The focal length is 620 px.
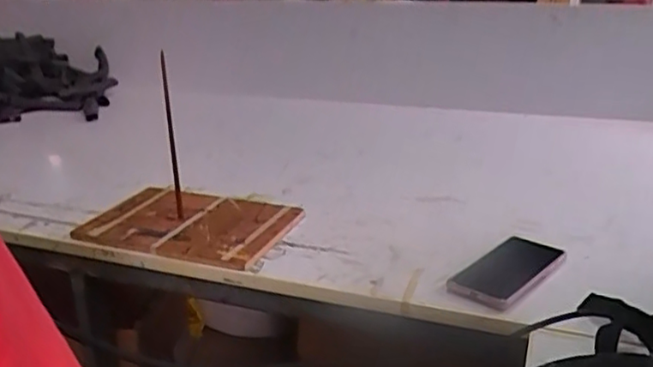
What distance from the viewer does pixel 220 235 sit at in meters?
0.84

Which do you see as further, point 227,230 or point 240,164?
point 240,164

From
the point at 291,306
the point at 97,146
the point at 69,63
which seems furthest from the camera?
the point at 69,63

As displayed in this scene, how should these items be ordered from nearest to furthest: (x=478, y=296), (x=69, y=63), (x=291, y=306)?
(x=478, y=296)
(x=291, y=306)
(x=69, y=63)

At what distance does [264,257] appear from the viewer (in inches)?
32.20

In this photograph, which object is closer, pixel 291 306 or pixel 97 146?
pixel 291 306

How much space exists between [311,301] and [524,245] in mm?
300

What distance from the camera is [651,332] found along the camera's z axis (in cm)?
59.9

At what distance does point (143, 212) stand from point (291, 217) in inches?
8.78

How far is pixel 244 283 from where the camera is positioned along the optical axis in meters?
0.77

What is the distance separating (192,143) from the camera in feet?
4.25

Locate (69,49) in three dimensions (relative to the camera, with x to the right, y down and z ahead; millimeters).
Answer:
(-796, -416, 1928)

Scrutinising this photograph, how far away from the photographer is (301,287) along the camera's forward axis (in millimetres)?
749

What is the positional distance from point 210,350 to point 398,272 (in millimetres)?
1049

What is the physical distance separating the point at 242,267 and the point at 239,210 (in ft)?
0.54

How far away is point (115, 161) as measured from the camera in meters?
1.47

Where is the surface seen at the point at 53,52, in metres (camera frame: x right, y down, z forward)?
(-0.837, -0.401, 1.905)

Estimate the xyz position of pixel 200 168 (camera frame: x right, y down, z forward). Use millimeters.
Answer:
(-246, -29, 1211)

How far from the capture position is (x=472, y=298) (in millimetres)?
693

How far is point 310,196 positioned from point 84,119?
76.2 cm

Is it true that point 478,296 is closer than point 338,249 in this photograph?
Yes

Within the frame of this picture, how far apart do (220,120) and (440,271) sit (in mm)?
841

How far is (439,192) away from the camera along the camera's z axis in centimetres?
103.8
